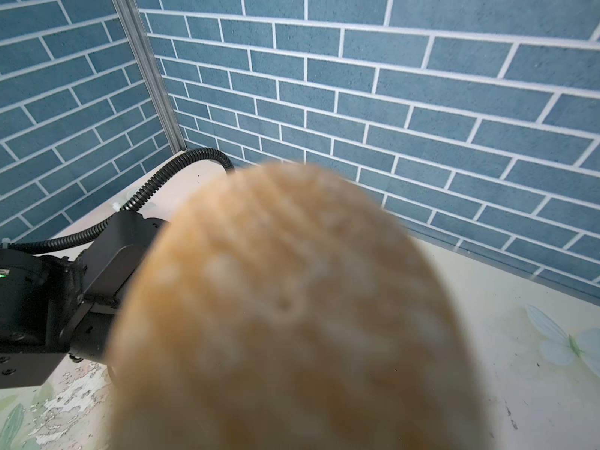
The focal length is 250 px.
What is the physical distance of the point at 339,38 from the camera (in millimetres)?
413

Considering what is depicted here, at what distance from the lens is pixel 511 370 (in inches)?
14.31

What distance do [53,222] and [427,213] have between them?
83.4 centimetres

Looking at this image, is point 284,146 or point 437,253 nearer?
point 437,253

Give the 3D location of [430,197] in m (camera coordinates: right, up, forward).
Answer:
(0.242, 0.047, 0.493)

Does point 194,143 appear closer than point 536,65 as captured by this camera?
No

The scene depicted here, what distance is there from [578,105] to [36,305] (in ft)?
1.896

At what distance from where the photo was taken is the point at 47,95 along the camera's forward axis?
491 millimetres

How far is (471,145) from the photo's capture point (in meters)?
0.413

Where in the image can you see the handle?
(290, 311)

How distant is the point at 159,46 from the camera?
601 millimetres

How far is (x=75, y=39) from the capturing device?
1.662 feet

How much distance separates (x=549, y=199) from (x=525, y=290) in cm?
14.3

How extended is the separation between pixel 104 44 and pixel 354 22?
1.822 feet

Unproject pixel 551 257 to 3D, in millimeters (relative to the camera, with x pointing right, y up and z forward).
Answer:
(421, -53, 455)

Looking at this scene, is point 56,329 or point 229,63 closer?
point 56,329

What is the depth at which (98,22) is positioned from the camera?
1.750ft

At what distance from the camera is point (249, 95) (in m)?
0.560
